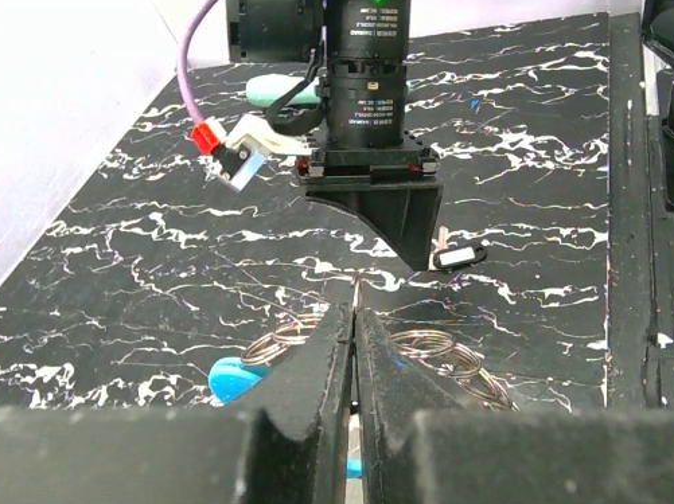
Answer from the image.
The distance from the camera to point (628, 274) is 0.41 m.
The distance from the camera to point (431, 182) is 0.37 m.
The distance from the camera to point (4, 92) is 0.70 m.
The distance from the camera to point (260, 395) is 0.08 m.
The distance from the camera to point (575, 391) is 0.36 m.
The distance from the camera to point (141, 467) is 0.03 m.
